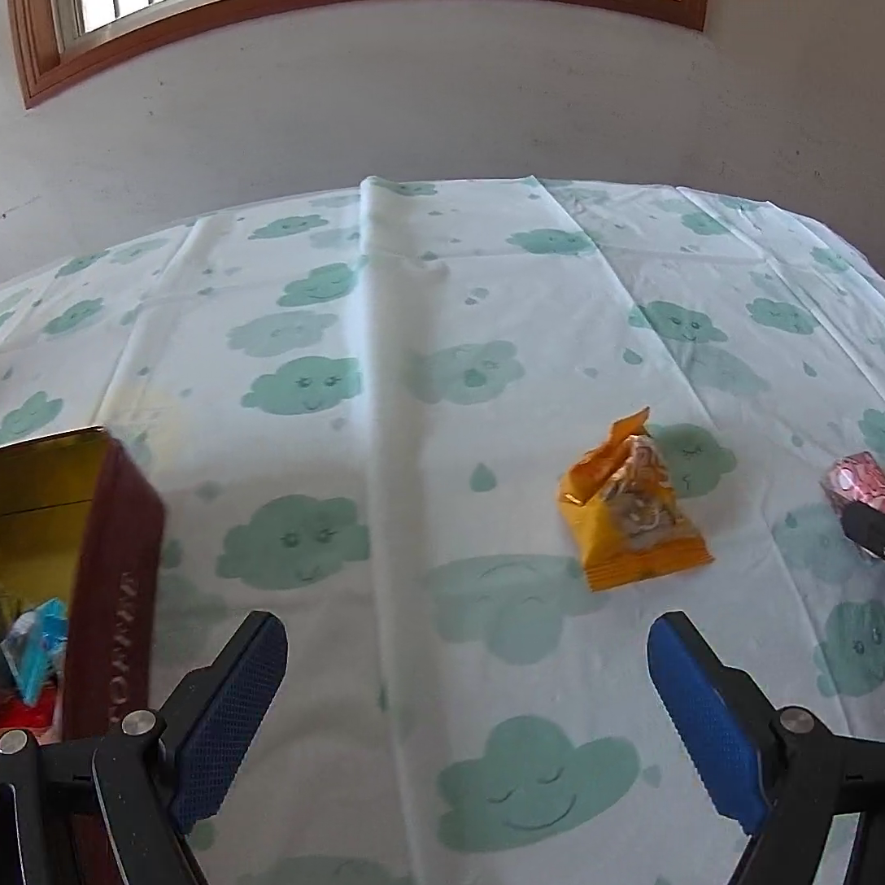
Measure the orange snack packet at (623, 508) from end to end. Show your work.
True size ≈ 5.3 cm
Endpoints: (597, 447), (653, 577)
Size in the image = √((653 − 597)² + (577 − 447)²) = 142 px
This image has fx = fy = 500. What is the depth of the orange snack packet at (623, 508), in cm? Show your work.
Depth = focal length × true size ÷ size in the image = 500 × 5.3 ÷ 142 = 18.7 cm
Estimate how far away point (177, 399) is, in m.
0.243
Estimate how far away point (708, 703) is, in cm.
7.8
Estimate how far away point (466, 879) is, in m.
0.122
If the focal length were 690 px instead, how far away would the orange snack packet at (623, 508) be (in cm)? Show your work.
Depth = focal length × true size ÷ size in the image = 690 × 5.3 ÷ 142 = 25.8 cm
